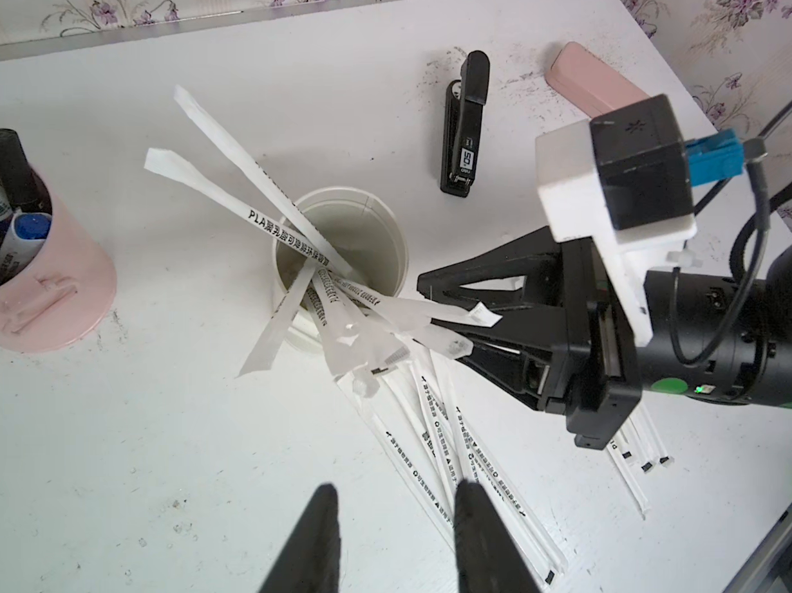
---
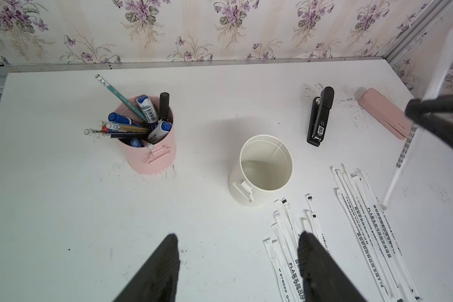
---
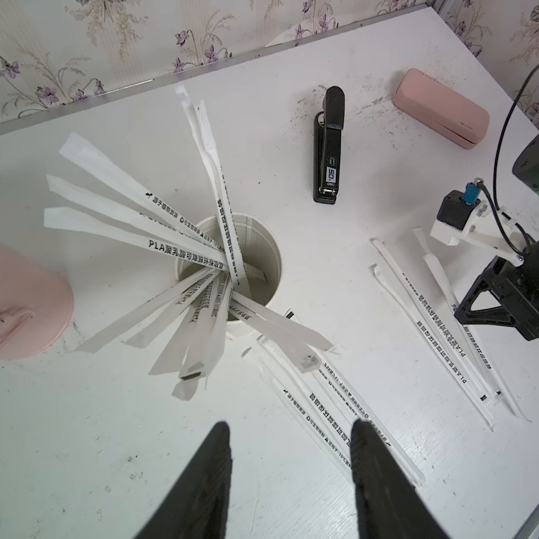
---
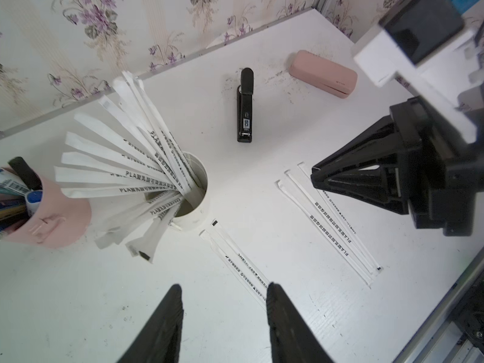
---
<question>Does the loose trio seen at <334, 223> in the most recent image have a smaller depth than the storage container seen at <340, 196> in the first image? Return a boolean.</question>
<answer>false</answer>
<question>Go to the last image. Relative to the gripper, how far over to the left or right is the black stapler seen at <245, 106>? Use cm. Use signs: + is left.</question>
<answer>-3.4</answer>
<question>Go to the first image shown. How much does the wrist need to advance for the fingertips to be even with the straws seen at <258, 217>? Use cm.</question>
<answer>17.8</answer>
